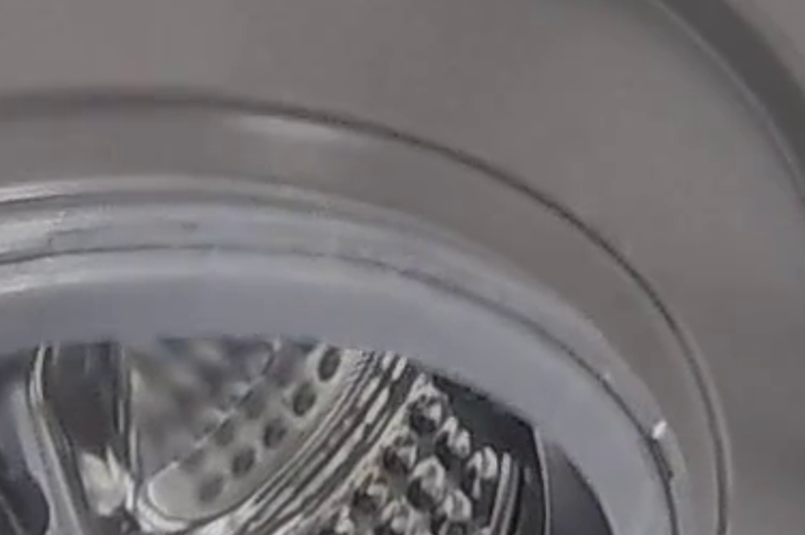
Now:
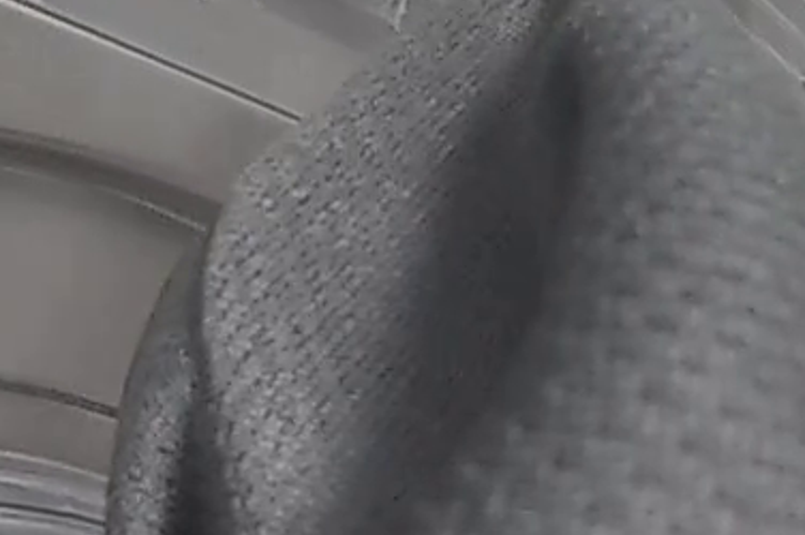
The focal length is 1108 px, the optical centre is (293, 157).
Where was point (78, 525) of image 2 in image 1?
[499, 319]
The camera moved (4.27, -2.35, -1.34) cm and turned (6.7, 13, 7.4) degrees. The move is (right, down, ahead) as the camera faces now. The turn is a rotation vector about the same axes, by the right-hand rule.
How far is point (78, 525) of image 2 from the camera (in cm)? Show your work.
In image 1: (499, 319)
Lens distortion: too large to triangulate
Estimated depth ≈ 22.6 cm
